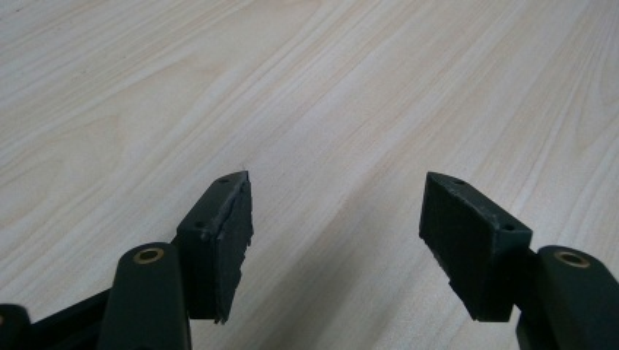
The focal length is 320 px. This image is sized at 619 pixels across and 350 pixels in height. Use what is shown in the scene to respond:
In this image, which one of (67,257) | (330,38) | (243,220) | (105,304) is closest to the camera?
(105,304)

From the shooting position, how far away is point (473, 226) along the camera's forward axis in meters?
0.075

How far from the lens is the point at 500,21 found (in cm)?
20.1

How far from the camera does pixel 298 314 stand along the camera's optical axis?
12.4 cm

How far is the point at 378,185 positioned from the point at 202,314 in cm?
9.9

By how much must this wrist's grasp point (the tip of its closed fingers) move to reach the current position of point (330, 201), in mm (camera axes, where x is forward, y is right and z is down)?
(30, 0, 5)

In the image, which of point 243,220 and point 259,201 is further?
point 259,201

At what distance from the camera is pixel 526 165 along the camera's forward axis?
0.159 metres

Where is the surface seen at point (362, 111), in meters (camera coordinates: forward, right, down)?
(0.164, 0.027, -0.033)

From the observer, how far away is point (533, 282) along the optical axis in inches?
2.54

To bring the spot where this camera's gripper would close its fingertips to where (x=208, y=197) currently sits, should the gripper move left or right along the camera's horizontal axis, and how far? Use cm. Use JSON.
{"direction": "left", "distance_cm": 3.6}

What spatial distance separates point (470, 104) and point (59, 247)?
0.205m

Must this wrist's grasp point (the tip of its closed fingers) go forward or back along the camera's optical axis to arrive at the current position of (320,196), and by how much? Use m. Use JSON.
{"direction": "forward", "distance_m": 0.030}

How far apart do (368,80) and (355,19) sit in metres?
0.046

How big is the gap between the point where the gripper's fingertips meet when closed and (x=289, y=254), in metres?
0.036

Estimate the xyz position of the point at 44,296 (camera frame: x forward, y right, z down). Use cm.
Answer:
(11.8, -9.9, 4.6)

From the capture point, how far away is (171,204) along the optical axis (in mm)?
136

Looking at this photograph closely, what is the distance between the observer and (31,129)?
0.144 meters

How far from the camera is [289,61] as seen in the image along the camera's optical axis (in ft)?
0.567

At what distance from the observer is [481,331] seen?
0.415 feet

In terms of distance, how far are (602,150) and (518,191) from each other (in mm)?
59

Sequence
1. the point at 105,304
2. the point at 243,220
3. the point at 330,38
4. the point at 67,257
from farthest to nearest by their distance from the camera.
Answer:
1. the point at 330,38
2. the point at 67,257
3. the point at 243,220
4. the point at 105,304

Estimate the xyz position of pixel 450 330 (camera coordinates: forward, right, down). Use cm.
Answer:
(12.6, 5.6, 6.2)

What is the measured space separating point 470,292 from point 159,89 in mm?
158

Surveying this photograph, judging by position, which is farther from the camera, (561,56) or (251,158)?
(561,56)

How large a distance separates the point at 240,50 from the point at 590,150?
0.640 feet

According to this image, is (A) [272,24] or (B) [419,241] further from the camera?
(A) [272,24]
